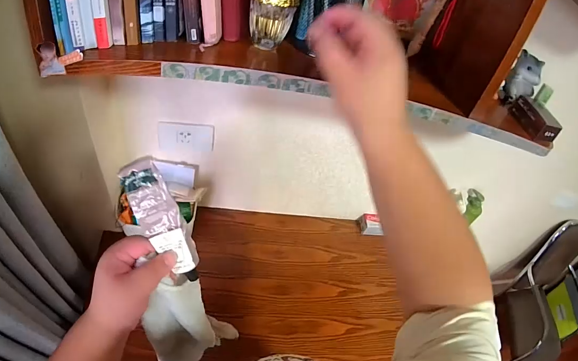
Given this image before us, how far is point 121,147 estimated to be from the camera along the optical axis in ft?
2.278

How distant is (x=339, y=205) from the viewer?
2.899 ft

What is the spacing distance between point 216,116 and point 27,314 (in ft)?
1.767

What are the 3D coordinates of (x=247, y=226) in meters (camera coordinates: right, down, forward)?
(-0.115, 0.128, 0.895)

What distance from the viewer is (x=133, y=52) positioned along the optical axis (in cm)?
35.4

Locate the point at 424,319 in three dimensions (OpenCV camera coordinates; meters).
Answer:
(0.143, 0.140, 0.293)

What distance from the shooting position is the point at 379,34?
251 mm

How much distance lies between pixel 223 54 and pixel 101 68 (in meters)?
0.157

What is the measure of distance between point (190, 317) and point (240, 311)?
39.6cm

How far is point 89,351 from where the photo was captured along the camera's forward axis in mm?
248

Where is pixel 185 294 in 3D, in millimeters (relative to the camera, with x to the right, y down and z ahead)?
(-118, 131, 345)

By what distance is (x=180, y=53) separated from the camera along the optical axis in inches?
15.01

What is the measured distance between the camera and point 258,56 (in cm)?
39.9

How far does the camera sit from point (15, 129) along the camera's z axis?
465 millimetres

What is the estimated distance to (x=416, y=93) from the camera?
0.526m
